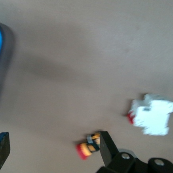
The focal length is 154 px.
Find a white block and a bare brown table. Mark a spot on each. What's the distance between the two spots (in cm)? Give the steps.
White block: at (152, 115), depth: about 30.3 cm
Bare brown table: at (95, 35), depth: about 30.5 cm
Gap across the image: about 19.8 cm
Depth gap = 30.5 - 30.3 = 0.2 cm
Total distance = sqrt(gap across the image^2 + depth gap^2) = sqrt(19.8^2 + 0.2^2) = 19.8 cm
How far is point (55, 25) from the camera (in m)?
0.309
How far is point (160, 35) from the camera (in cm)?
29.2
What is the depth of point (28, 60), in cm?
33.6
